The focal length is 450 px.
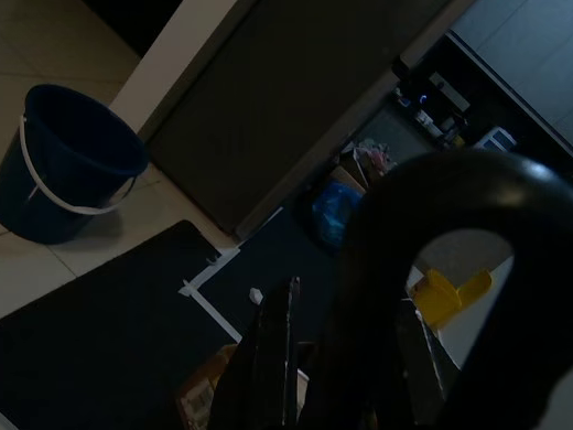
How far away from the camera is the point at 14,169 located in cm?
95.0

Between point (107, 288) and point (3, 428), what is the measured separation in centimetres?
39.8

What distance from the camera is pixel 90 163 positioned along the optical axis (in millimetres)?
932

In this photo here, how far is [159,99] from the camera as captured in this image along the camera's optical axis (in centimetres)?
149.6

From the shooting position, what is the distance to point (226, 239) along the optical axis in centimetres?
168.0

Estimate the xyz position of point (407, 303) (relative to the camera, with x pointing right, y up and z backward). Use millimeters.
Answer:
(31, -22, -114)

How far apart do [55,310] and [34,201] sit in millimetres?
241

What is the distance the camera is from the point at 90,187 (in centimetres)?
99.1

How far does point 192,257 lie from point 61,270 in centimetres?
45.8

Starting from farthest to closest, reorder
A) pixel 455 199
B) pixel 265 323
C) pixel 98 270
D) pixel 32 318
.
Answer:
pixel 98 270
pixel 32 318
pixel 265 323
pixel 455 199

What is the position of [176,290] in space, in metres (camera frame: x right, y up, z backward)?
(-0.311, -0.214, -1.274)

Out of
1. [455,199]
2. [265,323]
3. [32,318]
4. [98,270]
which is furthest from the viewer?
[98,270]

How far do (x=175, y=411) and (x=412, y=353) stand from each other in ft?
3.381

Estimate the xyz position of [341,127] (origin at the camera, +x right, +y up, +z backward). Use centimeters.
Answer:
(18.5, 29.8, -151.1)

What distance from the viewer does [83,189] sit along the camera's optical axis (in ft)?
3.231

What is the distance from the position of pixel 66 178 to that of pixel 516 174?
3.392 ft

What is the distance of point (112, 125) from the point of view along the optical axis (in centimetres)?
114.5

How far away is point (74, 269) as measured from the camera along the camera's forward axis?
3.498 ft

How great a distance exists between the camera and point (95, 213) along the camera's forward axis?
105.0 centimetres

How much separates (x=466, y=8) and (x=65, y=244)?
1.318 meters

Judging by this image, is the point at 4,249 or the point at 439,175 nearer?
the point at 439,175

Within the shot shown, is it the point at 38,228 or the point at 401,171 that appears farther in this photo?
the point at 38,228

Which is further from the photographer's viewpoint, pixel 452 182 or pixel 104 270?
pixel 104 270
